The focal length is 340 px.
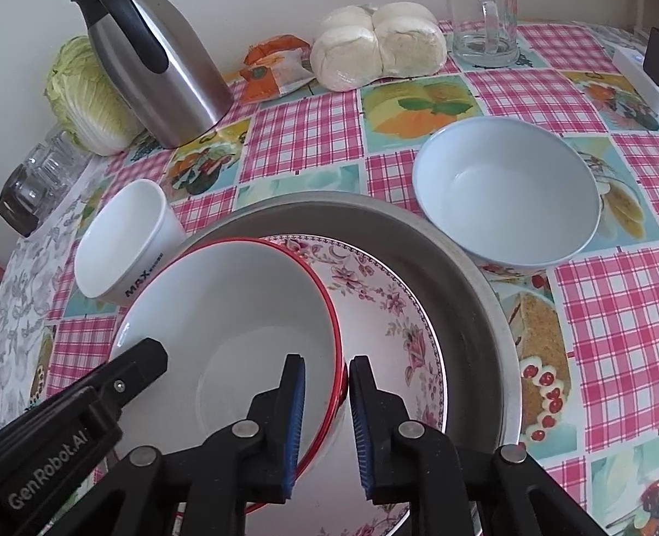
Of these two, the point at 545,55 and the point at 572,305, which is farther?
the point at 545,55

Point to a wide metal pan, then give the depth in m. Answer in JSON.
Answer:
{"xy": [468, 274], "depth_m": 0.141}

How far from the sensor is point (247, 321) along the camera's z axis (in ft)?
0.549

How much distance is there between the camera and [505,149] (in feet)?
0.639

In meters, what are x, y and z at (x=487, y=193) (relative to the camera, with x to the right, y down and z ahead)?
(0.103, -0.049, 0.198)

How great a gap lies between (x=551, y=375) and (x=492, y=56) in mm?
337

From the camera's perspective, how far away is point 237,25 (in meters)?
0.429

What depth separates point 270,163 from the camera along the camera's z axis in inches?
12.19

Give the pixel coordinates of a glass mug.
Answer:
(482, 17)

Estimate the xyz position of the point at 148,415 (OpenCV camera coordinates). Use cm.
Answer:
(-8.8, 7.2, 13.5)

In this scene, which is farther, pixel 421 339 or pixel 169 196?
pixel 169 196

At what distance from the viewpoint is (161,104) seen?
0.345 meters

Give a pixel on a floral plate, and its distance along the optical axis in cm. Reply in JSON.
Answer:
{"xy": [397, 318], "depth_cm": 15.6}

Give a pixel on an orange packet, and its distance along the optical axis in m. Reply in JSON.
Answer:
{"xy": [274, 69], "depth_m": 0.344}

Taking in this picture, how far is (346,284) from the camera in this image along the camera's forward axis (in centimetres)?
17.9

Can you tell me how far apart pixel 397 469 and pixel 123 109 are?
54.2cm

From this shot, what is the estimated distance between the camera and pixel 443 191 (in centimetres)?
19.9

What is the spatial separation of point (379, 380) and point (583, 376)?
12.7 centimetres

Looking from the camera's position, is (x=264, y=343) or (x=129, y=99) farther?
(x=129, y=99)

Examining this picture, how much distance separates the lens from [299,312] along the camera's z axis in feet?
0.495

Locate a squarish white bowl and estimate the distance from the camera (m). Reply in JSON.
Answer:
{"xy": [123, 241], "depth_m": 0.291}

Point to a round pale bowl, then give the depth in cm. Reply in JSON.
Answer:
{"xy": [507, 197], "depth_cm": 19.4}

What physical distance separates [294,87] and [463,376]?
14.03 inches
